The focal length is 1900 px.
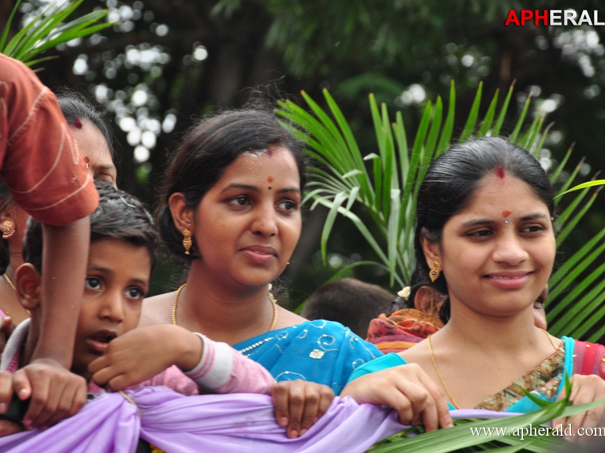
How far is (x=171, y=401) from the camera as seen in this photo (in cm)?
399

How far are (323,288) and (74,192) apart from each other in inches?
174

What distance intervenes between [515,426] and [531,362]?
1.55 m

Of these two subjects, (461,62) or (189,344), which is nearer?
(189,344)

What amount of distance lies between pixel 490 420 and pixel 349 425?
314mm

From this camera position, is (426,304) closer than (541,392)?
No

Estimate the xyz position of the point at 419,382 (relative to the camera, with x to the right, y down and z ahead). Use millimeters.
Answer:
(268, 357, 4336)

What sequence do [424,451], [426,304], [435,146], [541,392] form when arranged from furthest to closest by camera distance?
[435,146] → [426,304] → [541,392] → [424,451]

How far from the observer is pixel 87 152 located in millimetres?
6285

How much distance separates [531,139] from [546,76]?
776 cm

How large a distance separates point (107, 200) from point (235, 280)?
1014 mm

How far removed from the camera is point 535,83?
1570 centimetres

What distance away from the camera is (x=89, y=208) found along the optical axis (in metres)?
4.23

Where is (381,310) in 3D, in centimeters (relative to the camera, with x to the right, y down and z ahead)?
(35, 38, 848)

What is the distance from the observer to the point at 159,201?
658cm

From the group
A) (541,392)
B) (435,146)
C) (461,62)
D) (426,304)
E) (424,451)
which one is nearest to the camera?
(424,451)

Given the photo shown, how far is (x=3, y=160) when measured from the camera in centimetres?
412

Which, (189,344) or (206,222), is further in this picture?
(206,222)

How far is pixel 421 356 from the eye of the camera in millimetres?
5477

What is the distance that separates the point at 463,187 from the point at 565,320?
2.05 m

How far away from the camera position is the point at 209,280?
19.5 feet

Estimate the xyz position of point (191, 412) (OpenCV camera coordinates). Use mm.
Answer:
(-230, 385, 3941)

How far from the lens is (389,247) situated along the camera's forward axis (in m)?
7.61
